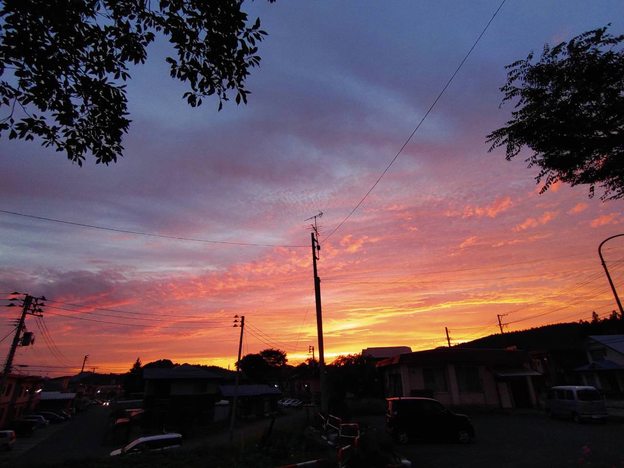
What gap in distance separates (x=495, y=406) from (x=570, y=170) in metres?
21.5

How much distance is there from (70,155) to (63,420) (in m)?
64.5

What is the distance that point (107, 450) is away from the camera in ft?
86.8

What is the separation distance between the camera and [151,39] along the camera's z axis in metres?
5.61

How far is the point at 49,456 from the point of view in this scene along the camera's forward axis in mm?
23875

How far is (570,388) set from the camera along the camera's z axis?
18078mm

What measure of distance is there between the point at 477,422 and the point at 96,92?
74.4 feet

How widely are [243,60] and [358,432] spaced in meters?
12.5

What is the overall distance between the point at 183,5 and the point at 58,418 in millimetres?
64726

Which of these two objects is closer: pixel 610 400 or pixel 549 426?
pixel 549 426

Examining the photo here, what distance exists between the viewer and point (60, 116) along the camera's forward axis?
5.48 m

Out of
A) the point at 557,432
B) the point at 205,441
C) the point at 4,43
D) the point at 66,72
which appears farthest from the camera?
the point at 205,441

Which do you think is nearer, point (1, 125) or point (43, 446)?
point (1, 125)

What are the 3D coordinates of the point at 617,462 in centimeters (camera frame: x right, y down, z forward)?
(873, 654, 912)

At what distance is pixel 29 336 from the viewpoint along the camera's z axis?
101 ft

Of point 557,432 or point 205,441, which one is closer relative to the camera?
point 557,432

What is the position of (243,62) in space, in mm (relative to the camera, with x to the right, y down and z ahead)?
(-1259, -3150, 5867)

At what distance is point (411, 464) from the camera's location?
10078 millimetres

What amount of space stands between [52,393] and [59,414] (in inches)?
725

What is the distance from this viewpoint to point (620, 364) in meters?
36.2

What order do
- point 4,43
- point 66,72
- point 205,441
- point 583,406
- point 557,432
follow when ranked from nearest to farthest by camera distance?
point 4,43
point 66,72
point 557,432
point 583,406
point 205,441

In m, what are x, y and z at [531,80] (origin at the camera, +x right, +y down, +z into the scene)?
(6.12, -4.29, 8.90)

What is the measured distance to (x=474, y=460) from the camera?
10492 millimetres
